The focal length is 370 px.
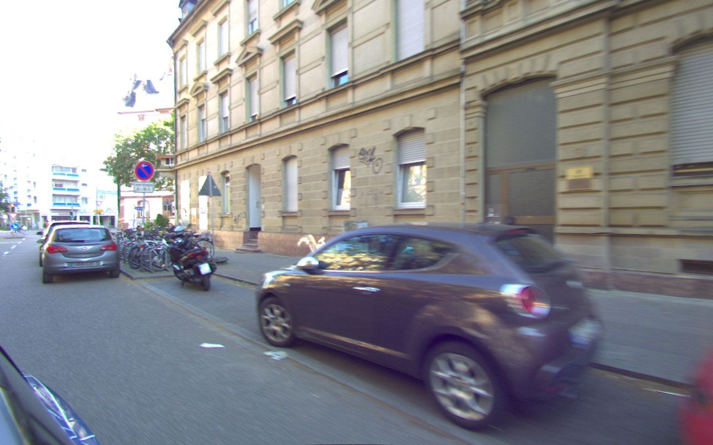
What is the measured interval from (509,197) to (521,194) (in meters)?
0.26

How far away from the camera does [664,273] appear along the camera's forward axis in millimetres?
5951

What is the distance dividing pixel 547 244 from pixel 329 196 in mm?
9608

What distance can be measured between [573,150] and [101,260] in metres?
11.3

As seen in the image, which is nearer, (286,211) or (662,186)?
(662,186)

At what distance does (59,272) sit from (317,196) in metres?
7.31

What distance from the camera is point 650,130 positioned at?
236 inches

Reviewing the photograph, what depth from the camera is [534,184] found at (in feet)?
24.3

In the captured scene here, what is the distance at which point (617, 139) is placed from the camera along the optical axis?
6385mm

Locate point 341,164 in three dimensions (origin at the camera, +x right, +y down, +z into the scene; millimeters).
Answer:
(-304, -1799, 12025)

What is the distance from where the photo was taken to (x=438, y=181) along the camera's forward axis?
29.8 ft

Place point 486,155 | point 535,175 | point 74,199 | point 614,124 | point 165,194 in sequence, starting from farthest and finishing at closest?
point 74,199 > point 165,194 > point 486,155 > point 535,175 > point 614,124

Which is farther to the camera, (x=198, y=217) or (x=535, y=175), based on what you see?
(x=198, y=217)

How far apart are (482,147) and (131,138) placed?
39.7 metres

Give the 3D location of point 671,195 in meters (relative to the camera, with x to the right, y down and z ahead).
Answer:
(5.07, -0.39, 5.86)

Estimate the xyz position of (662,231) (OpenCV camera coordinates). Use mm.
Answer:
(4950, 166, 5887)

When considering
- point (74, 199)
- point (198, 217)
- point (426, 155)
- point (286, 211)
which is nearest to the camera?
point (426, 155)

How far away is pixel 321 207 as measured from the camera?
12.5m

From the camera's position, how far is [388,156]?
1028cm

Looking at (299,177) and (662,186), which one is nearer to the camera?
(662,186)

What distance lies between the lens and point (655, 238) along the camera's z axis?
6.01 meters

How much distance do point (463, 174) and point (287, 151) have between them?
7.56 m

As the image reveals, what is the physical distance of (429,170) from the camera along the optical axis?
30.4 feet
